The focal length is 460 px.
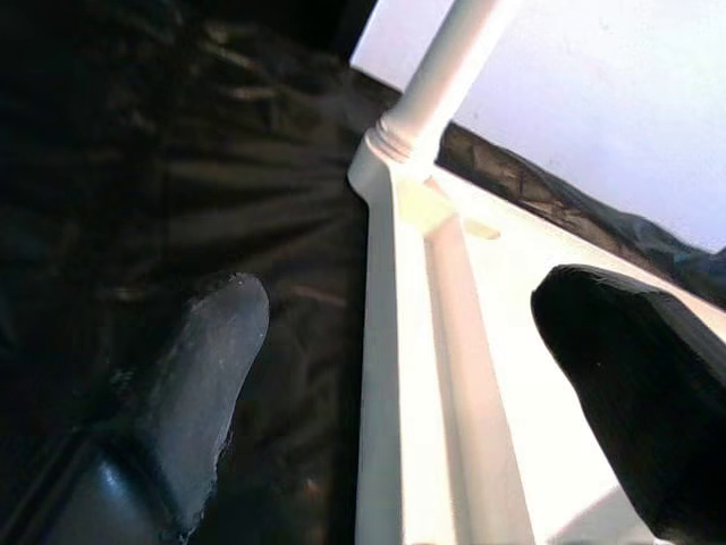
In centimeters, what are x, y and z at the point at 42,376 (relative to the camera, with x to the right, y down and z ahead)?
(-10.2, 3.3, 14.3)

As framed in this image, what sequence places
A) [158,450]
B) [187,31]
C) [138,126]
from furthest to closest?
[187,31] → [138,126] → [158,450]

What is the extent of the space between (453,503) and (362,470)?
0.036m

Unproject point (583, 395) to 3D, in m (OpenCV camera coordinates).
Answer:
(0.040, 0.023, 0.086)

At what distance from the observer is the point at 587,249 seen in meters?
0.452

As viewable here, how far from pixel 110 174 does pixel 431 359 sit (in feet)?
0.590

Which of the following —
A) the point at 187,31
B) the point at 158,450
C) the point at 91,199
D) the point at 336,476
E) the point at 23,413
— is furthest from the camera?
the point at 187,31

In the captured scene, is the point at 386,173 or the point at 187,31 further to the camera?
the point at 187,31

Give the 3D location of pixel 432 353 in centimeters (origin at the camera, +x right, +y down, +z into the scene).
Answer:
(3.1, 4.1, 22.8)

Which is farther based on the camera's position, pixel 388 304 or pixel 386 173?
pixel 386 173

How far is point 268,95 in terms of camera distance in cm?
37.4

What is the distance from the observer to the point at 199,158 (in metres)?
0.271

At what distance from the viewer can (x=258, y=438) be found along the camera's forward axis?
161 mm

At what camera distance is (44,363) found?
0.479 ft

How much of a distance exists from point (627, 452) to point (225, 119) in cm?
31.3

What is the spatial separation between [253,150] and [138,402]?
0.271 metres

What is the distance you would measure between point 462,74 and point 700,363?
1.027ft

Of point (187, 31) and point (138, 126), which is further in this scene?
point (187, 31)

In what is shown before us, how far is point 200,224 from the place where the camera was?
229 mm

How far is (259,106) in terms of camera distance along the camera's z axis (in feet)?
1.167

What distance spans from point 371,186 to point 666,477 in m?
0.278

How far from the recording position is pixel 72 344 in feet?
0.508

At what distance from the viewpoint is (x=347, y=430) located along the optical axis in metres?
0.181
